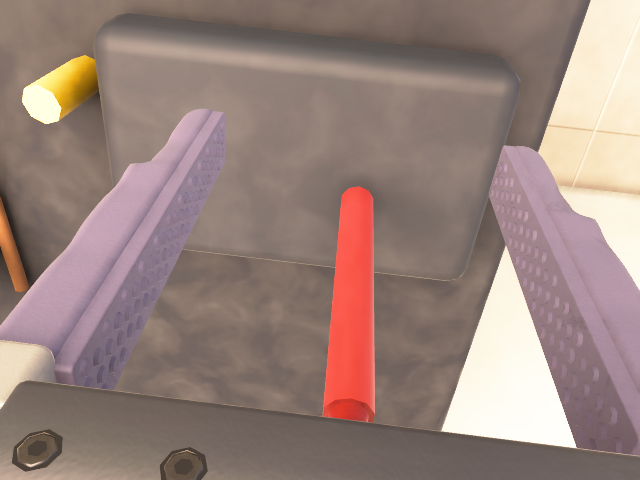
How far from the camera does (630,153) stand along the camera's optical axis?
1326mm

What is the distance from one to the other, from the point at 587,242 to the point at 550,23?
0.276 m

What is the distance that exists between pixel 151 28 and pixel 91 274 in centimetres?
27.2

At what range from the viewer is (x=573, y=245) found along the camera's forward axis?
11.7 cm

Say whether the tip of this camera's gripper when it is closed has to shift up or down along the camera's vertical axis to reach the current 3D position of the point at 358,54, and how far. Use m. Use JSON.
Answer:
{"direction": "up", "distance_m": 0.082}

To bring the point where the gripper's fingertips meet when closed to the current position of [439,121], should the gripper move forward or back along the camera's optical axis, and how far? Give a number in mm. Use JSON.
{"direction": "forward", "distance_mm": 167}

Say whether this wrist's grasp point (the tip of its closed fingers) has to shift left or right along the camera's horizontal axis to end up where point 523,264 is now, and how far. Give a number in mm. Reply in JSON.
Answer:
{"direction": "right", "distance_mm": 36}

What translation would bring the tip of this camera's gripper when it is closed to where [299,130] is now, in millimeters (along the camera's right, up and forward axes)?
(-25, 42, 177)

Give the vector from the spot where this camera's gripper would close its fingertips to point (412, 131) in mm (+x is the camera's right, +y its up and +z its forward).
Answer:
(45, 40, 172)

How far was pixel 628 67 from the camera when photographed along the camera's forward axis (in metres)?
1.215

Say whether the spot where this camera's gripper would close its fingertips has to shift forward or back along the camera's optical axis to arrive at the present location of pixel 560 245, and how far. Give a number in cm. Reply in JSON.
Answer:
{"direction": "back", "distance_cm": 4.8}

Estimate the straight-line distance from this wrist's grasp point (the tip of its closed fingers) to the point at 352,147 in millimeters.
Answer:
184

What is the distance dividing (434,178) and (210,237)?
0.161 meters

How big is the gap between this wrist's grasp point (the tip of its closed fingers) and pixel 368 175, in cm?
19.3

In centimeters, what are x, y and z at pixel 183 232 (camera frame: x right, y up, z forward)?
(-3.2, 0.2, 12.9)

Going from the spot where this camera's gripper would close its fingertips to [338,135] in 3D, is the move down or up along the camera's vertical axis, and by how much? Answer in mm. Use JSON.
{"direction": "up", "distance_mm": 39}

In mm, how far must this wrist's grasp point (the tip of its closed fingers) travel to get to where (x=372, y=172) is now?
192

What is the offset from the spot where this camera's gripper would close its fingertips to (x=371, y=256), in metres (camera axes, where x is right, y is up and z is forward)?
(0.015, -0.034, 0.118)

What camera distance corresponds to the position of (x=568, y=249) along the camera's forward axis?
0.117 metres

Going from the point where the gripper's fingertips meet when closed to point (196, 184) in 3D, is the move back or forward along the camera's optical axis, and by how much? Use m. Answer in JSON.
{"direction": "back", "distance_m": 0.030}
